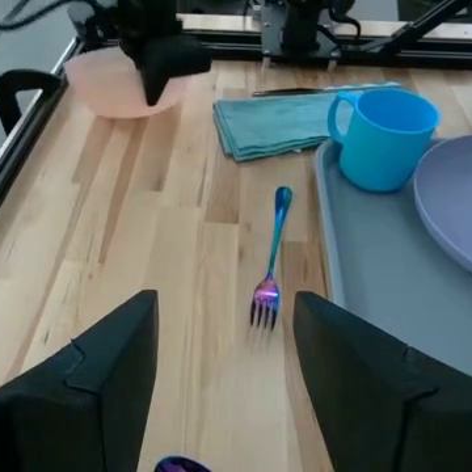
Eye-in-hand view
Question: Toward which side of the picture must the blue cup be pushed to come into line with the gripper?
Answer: Left.

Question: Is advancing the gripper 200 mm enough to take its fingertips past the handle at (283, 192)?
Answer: No.

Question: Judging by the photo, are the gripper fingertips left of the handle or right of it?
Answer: Left.

